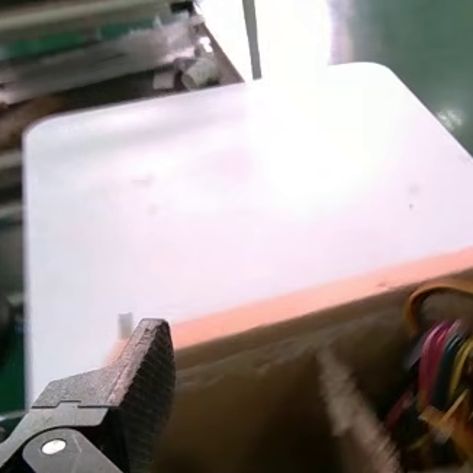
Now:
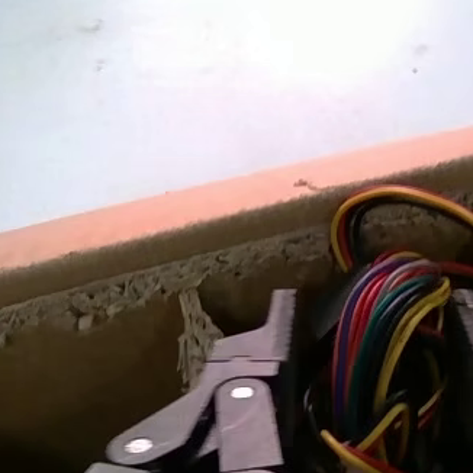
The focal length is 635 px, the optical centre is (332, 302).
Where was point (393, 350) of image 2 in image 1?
[456, 368]
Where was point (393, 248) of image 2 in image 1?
[443, 319]
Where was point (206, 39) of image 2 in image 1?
[240, 187]
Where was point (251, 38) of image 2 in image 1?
[277, 185]
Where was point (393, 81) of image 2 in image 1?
[395, 215]
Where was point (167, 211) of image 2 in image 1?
[303, 304]
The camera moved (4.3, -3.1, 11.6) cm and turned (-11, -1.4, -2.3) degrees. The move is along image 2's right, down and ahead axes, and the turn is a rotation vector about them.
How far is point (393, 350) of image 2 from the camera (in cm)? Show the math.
Match in image 1: (456, 368)
Lens distortion: small
With the camera's turn undone = (456, 368) rotated by (11, 1.4, 2.3) degrees = (472, 251)
Parallax in y = 251 - 350 = -99 px
Pixels from centre = 251 - 302 = -51 px
Depth = (focal length × move down - pixels from centre × move ahead) / parallax = (635 × (-3.1) - (-51) × 11.6) / (-99) = (-1968.5 - (-591.6)) / (-99) = -1376.9 / (-99) = 13.9 cm
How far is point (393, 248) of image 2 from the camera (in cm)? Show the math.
Match in image 1: (443, 319)
Lens distortion: small
With the camera's turn undone = (443, 319) rotated by (11, 1.4, 2.3) degrees = (462, 201)
Parallax in x = 462 - 393 = 69 px
Pixels from centre = 462 - 332 = 130 px
Depth = (focal length × move right - pixels from centre × move ahead) / parallax = (635 × 4.3 - 130 × 11.6) / 69 = (2730.5 - 1508) / 69 = 1222.5 / 69 = 17.7 cm
